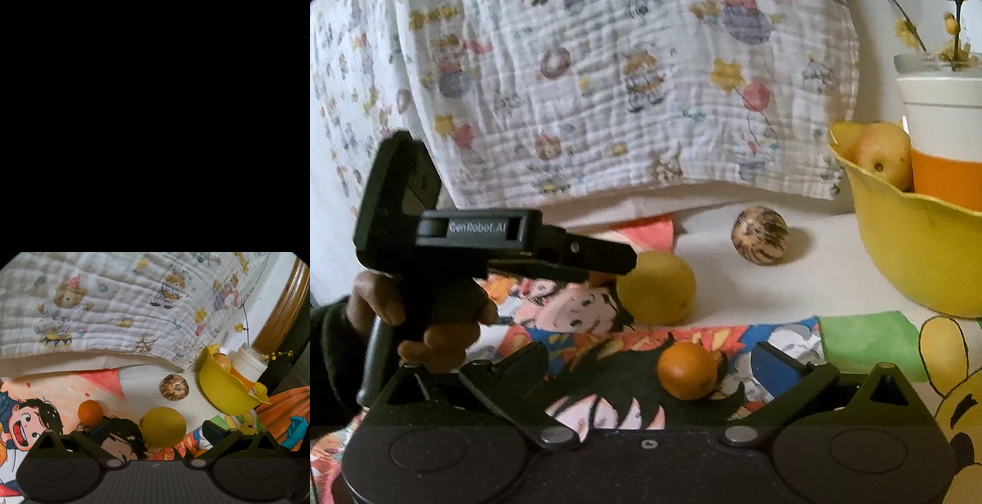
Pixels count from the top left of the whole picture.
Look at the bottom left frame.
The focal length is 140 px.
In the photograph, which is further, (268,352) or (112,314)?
(268,352)

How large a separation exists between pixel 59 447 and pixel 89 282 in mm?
136

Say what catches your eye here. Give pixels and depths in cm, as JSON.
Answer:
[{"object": "brown-striped round fruit", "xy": [174, 390], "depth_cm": 25.5}, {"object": "yellow lemon", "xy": [162, 427], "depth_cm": 16.8}, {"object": "small orange", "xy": [90, 413], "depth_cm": 15.8}]

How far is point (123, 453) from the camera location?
0.529 ft

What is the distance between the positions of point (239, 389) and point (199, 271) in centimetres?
22.0

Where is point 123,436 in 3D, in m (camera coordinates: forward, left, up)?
(0.180, 0.044, -0.067)

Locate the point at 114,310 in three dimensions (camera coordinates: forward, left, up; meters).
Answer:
(0.138, 0.047, 0.084)

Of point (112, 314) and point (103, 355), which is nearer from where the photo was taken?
point (112, 314)

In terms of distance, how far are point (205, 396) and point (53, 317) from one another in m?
0.347

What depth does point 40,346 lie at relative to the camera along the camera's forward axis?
0.101 m

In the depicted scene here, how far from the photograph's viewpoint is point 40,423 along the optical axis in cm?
13.0

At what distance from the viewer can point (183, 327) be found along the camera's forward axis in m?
0.215

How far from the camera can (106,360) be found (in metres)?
0.199

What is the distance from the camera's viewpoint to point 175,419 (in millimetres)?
177

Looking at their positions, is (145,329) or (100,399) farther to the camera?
(100,399)

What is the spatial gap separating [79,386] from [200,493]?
0.205 m

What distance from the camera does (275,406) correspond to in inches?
19.41

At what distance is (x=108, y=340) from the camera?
0.162 meters
